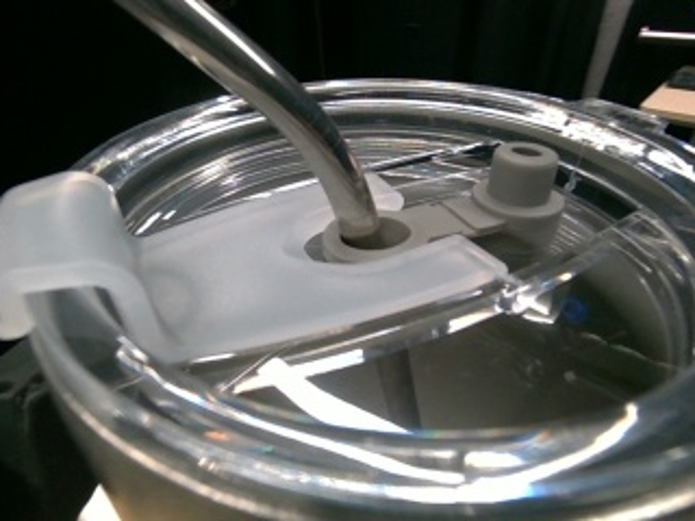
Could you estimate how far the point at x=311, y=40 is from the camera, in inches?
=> 51.6 in.
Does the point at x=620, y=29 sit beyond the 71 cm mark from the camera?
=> Yes.
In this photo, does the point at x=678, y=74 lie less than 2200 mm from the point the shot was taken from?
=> Yes.
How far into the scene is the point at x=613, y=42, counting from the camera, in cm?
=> 159.7 cm.
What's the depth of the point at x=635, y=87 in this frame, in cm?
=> 160.4 cm.
